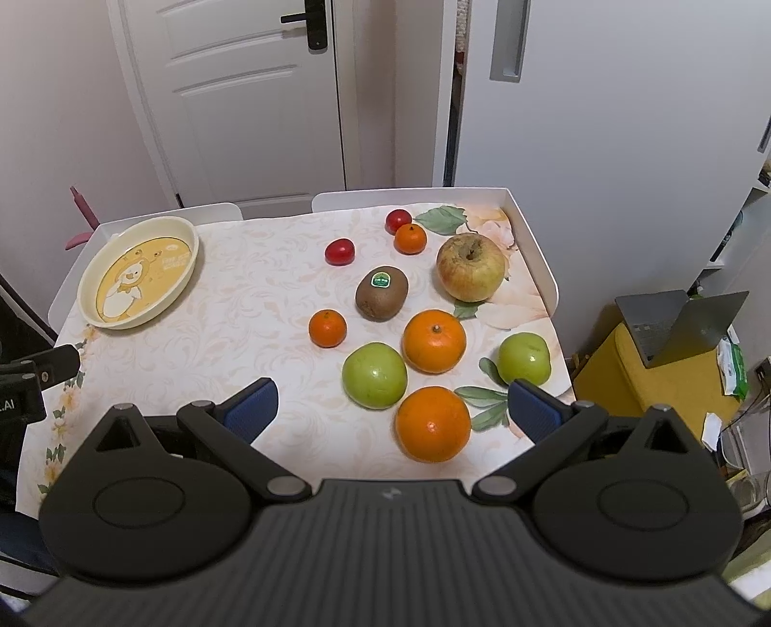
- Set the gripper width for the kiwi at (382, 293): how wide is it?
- 4.9cm.
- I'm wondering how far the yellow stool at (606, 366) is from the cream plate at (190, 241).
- 95.2cm.
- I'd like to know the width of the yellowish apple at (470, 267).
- 7.3cm.
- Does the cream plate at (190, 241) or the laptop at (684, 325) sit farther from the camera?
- The laptop.
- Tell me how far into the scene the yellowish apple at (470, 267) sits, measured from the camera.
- 35.0cm.
